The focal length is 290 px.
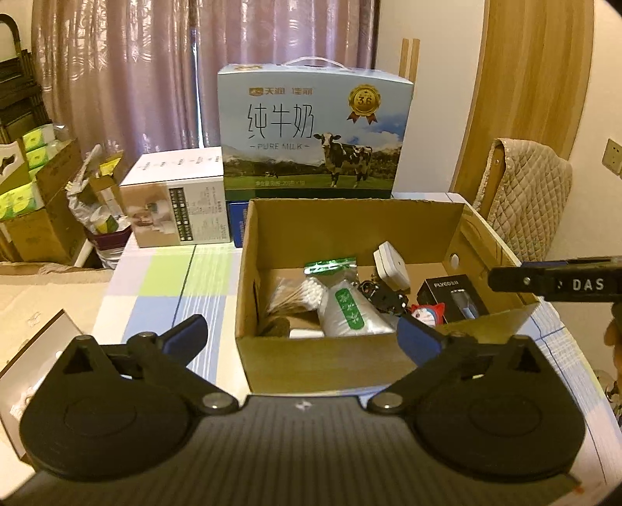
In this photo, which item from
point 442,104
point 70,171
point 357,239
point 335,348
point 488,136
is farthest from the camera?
point 70,171

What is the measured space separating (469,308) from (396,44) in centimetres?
101.9

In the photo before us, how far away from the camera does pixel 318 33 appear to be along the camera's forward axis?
1045mm

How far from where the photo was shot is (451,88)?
2.027ft

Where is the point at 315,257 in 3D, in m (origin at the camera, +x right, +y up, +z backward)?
(0.018, -0.016, -0.443)

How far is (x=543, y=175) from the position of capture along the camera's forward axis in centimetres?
61.1

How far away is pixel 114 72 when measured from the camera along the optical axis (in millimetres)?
1013

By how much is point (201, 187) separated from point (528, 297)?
47.2cm

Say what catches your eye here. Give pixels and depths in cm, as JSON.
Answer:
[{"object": "white plug", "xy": [391, 267], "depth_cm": 39.3}, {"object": "checked tablecloth", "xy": [164, 288], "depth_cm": 40.8}, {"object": "cotton swabs", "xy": [299, 296], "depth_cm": 35.7}, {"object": "cardboard box", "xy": [322, 350], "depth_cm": 23.2}, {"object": "black box", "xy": [450, 297], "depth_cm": 35.9}, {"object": "milk carton", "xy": [311, 128], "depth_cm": 37.4}]

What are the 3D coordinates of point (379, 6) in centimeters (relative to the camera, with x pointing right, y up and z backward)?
(34.1, 107.9, -93.6)

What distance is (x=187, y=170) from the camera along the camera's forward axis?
428 millimetres

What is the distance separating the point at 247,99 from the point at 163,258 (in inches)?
11.62

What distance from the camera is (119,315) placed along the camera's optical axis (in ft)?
1.175

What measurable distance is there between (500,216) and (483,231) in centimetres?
41.7

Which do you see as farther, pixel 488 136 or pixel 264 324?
pixel 488 136

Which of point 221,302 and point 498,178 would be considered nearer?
point 221,302

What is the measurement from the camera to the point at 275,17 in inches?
39.62

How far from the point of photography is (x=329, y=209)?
388mm
